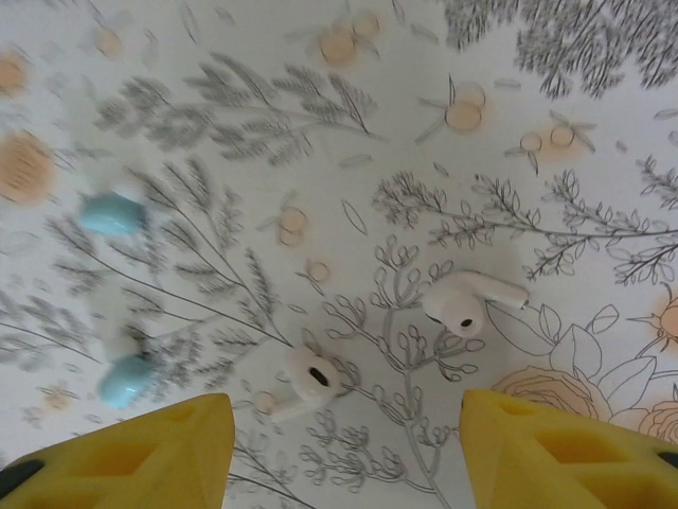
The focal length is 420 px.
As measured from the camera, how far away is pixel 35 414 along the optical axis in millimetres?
180

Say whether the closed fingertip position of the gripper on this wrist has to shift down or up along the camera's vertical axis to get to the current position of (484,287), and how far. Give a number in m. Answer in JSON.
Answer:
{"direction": "up", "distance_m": 0.025}

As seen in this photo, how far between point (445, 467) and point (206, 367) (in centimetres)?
9.5

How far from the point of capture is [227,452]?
0.090 meters

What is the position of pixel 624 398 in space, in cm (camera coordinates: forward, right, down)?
(13.0, 9.0, 4.6)

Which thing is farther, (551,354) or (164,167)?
(164,167)

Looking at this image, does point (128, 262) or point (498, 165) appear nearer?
point (498, 165)

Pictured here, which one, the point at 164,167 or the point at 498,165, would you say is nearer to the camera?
the point at 498,165

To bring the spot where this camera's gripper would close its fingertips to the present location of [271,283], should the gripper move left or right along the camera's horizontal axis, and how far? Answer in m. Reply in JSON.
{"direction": "left", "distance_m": 0.027}

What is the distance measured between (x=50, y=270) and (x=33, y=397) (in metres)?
0.058

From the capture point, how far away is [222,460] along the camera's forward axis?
0.087m

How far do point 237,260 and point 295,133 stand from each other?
5.0cm

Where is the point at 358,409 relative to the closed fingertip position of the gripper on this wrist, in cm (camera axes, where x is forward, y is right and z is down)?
(5.5, 0.5, 2.0)

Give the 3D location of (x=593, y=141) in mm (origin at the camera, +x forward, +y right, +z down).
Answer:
(125, 77, -34)

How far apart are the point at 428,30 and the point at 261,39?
0.057 m

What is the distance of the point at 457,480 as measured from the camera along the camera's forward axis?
0.471 ft

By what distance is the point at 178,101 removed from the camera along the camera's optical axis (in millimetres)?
152

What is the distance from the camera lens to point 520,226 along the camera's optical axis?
0.431ft

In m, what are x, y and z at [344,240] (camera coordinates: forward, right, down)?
(0.144, 0.001, -0.005)

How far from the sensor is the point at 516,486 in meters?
0.066

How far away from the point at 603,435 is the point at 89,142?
0.610ft

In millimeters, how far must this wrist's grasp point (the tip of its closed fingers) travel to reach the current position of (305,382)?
53

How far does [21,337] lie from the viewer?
177 mm

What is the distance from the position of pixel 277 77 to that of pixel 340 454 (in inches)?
5.39

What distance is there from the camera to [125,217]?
0.490ft
